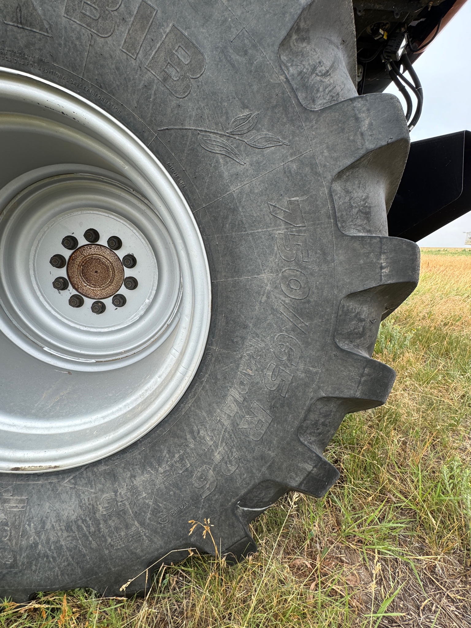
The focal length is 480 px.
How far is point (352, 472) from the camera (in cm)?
144.9
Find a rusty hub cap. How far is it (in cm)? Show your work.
Pixel: (95, 271)
Edge pixels: (71, 254), (119, 288)
Span in pixels = sqrt((119 - 71)^2 + (288 - 254)^2) = 59 px
Actual span ≈ 16.1 cm
Depth = focal length * actual span / span in pixels = 480 * 16.1 / 59 = 131.0 cm
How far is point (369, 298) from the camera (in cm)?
99.7
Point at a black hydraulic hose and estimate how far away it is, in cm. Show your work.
Pixel: (417, 88)
Edge pixels: (406, 55), (415, 125)
Span in pixels = sqrt((415 - 406)^2 + (125 - 55)^2) = 71 px
Actual span ≈ 22.8 cm
Depth = focal length * actual span / span in pixels = 480 * 22.8 / 71 = 154.1 cm
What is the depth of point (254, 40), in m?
0.89
